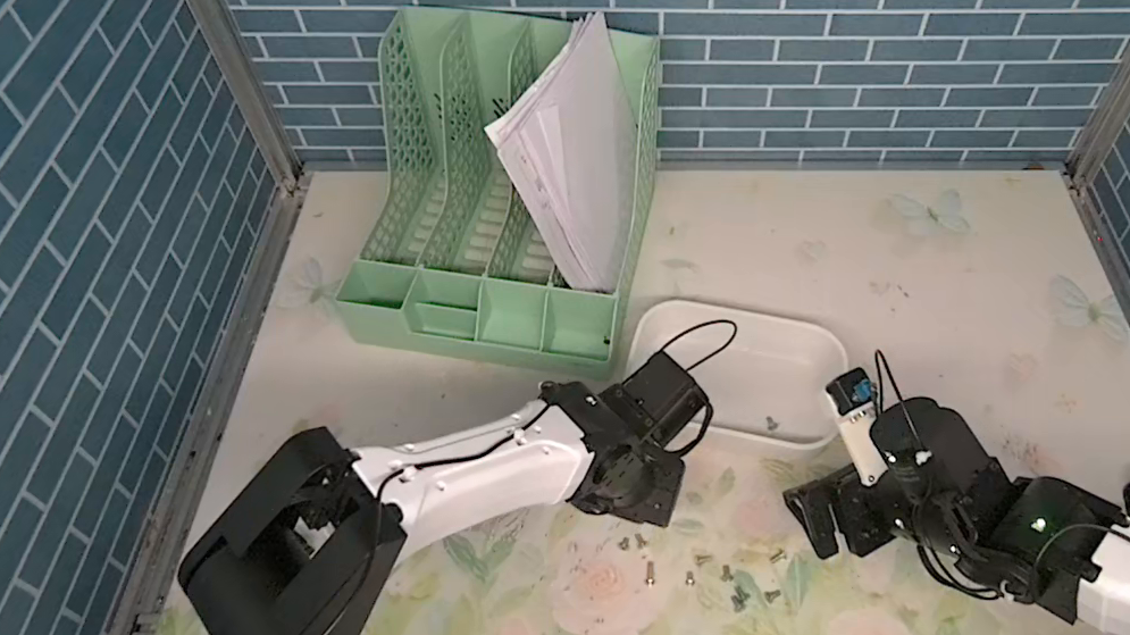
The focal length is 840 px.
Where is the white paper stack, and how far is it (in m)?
(566, 143), 0.923 m
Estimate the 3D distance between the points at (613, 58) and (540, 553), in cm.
57.7
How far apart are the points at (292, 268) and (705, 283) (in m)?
0.55
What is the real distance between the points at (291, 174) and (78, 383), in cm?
49.0
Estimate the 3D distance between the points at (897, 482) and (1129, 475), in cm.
46.9
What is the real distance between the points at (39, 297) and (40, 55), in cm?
22.1
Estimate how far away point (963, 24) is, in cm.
108.3
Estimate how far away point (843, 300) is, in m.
1.09
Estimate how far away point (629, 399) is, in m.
0.70
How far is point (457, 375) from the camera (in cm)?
100.2
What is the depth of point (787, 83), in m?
1.16
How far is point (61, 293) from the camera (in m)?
0.79
